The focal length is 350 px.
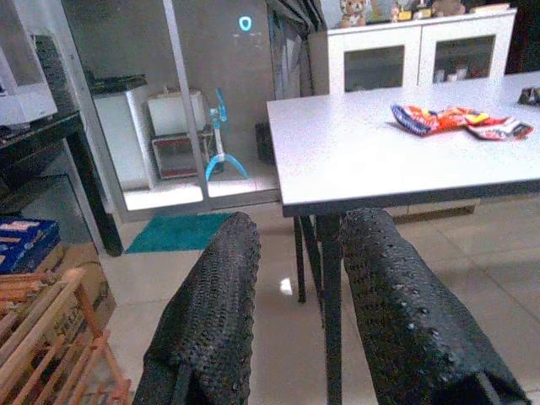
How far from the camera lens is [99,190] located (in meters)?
1.394

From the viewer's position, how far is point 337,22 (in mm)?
1442

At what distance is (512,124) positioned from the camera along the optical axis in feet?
1.653

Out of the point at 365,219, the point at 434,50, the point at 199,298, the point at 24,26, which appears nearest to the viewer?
the point at 199,298

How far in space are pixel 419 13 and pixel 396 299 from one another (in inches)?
66.78

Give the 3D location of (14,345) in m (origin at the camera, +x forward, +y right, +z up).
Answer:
(0.537, -0.406, -0.229)

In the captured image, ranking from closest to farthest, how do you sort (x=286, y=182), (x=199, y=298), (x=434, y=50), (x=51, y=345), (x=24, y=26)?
(x=199, y=298)
(x=286, y=182)
(x=51, y=345)
(x=24, y=26)
(x=434, y=50)

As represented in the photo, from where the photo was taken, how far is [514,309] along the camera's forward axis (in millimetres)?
1063

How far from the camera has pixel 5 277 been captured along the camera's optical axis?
67.6 centimetres

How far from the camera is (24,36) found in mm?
1022

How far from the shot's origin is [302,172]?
17.87 inches

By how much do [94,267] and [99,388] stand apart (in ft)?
1.175

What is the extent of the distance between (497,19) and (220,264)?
5.270 ft

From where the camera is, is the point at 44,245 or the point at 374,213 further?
the point at 44,245

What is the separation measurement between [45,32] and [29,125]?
0.499m

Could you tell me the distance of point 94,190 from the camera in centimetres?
138.4

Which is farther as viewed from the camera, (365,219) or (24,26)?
(24,26)

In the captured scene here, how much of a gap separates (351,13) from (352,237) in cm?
155.3

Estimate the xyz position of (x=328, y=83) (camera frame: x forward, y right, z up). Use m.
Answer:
(1.285, 0.211, 0.436)

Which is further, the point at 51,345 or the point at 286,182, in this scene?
the point at 51,345

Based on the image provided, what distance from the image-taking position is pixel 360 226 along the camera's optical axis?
0.288ft

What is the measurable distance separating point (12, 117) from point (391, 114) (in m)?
1.042

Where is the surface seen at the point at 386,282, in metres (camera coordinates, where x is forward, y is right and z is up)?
(0.067, 0.023, -0.016)
